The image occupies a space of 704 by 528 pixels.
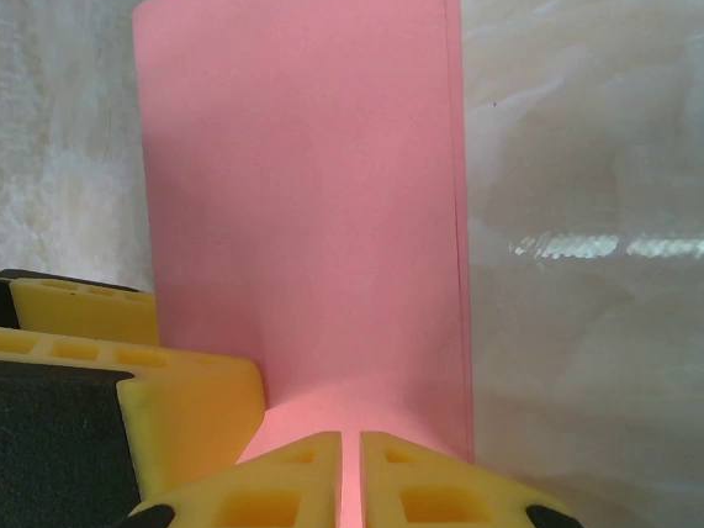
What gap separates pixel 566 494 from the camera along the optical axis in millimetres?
82

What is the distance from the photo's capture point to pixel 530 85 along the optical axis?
0.08 metres

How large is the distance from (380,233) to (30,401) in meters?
0.07

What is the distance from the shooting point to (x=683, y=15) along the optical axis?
0.217ft

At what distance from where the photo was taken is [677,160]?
0.07 metres

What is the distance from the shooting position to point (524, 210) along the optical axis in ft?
0.27

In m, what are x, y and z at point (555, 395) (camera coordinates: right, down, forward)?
(0.035, 0.022, 0.082)

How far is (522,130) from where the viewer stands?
0.08m

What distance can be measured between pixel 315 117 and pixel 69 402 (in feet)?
0.24

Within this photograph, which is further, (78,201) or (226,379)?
(78,201)

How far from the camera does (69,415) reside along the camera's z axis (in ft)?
0.26

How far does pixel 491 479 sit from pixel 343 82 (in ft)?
0.27

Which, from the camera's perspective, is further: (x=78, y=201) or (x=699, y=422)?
(x=78, y=201)

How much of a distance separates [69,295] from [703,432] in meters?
0.14

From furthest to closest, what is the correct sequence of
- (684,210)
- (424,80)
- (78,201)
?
(78,201), (424,80), (684,210)

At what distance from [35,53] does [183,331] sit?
9.18 inches

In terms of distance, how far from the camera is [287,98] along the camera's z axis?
111mm

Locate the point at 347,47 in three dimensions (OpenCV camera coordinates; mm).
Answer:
(-1, -46, 102)

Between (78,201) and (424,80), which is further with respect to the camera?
(78,201)

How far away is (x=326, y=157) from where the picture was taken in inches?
4.24

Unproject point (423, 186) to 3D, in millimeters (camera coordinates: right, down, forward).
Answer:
(14, -15, 96)

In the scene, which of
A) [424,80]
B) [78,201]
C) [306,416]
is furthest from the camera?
[78,201]

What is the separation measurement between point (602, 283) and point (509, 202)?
0.02 meters
